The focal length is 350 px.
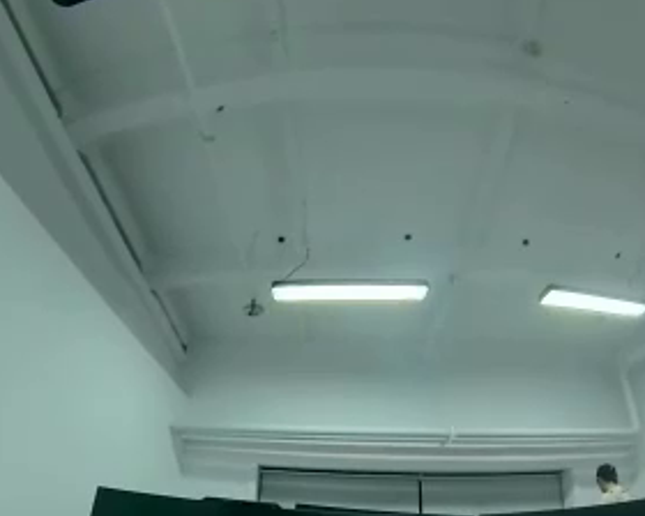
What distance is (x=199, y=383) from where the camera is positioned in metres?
3.60

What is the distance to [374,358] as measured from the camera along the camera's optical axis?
3.77m

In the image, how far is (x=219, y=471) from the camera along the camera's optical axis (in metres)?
3.08

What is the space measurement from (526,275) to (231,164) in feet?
9.02

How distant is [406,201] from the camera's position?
292.7cm

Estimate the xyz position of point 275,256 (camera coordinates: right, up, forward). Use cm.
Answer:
(-42.4, 1.9, 327.9)

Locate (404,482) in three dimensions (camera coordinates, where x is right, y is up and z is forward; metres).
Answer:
(0.990, -2.266, 3.225)

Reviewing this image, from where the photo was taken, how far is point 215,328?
12.794ft

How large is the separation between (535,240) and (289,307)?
2383 millimetres

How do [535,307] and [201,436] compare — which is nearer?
[201,436]

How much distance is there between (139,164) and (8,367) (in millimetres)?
1884

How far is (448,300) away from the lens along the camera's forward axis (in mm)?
3488

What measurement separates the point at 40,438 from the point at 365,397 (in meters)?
2.99

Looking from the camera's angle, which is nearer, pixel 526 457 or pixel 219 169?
pixel 219 169

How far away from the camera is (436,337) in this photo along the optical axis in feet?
12.78

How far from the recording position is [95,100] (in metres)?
2.22

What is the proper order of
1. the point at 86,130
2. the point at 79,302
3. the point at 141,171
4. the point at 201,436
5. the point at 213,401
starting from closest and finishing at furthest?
the point at 79,302
the point at 86,130
the point at 141,171
the point at 201,436
the point at 213,401

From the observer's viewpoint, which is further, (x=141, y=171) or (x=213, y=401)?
(x=213, y=401)

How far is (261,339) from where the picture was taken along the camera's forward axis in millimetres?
3991

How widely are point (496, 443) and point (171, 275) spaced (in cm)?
349.5

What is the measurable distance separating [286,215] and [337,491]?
9.126 ft

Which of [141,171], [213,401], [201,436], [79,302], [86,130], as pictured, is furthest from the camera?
[213,401]

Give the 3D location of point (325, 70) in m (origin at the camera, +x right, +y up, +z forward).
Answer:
(0.054, 1.101, 2.131)
